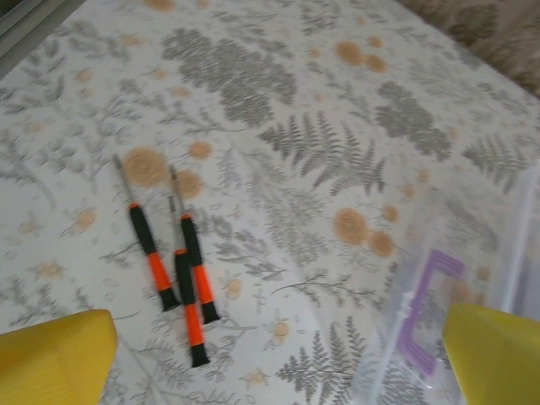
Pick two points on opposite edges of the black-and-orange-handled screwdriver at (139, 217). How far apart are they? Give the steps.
Real size: about 14.6 cm
Edge pixels: (116, 154), (172, 308)
Size in the image = sqrt((172 - 116)^2 + (308 - 154)^2) = 164 px
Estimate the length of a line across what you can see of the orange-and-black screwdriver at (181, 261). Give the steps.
Real size: about 14.5 cm
Edge pixels: (170, 196), (201, 365)
Size in the image = sqrt((201 - 170)^2 + (365 - 196)^2) = 172 px
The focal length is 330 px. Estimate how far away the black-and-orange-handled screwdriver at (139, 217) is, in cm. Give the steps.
Distance from the camera = focal length * real size / size in the image = 330 * 14.6 / 164 = 29.4 cm
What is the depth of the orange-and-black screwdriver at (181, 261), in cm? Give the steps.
Distance from the camera = focal length * real size / size in the image = 330 * 14.5 / 172 = 27.8 cm
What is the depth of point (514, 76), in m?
0.550
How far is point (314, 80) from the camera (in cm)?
40.0
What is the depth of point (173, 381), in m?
0.258
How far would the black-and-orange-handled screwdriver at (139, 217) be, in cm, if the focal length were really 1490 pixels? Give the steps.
Distance from the camera = focal length * real size / size in the image = 1490 * 14.6 / 164 = 132.6 cm
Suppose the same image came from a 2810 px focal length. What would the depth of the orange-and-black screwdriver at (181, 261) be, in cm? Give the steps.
Distance from the camera = focal length * real size / size in the image = 2810 * 14.5 / 172 = 236.9 cm
